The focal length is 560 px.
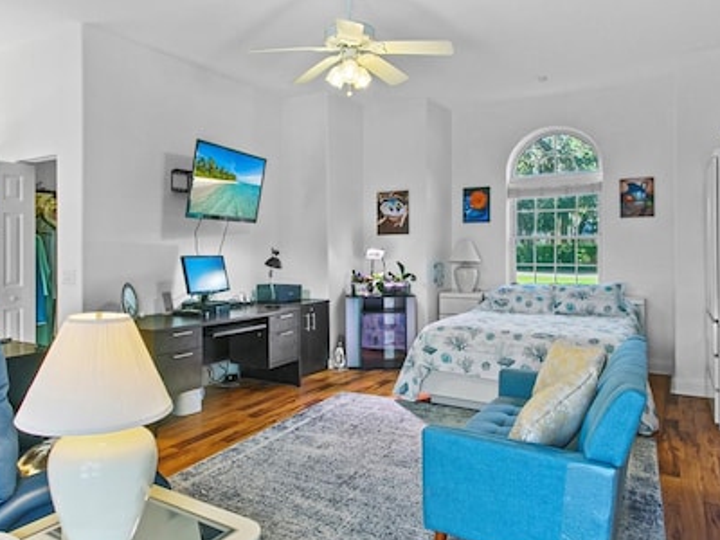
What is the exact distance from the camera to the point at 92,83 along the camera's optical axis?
391 centimetres

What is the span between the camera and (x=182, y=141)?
4.73 metres

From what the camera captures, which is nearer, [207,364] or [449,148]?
[207,364]

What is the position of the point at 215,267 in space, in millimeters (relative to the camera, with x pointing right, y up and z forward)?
(-1273, 27, 4796)

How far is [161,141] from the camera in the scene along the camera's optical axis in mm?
4515

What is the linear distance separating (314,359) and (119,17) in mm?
3411

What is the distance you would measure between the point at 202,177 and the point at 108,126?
2.65ft

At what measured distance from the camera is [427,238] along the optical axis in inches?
241

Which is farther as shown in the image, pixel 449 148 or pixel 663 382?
pixel 449 148

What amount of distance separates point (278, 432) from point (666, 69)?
4684 mm

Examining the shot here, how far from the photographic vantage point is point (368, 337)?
5.95 m

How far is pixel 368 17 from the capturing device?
3751mm

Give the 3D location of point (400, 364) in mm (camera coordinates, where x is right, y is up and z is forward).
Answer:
(404, -972, 5863)

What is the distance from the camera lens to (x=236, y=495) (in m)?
2.87

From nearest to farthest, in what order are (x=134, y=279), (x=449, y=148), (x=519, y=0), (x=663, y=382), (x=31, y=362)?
1. (x=31, y=362)
2. (x=519, y=0)
3. (x=134, y=279)
4. (x=663, y=382)
5. (x=449, y=148)

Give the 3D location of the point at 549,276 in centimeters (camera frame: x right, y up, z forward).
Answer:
(206, -6, 628)

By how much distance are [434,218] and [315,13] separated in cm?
303

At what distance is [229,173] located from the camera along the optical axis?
4806 mm

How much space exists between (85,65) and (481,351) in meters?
3.61

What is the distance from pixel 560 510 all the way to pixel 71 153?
3751mm

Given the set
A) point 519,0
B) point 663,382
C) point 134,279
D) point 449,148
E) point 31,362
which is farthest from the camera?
point 449,148

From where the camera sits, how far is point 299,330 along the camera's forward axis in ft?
17.2
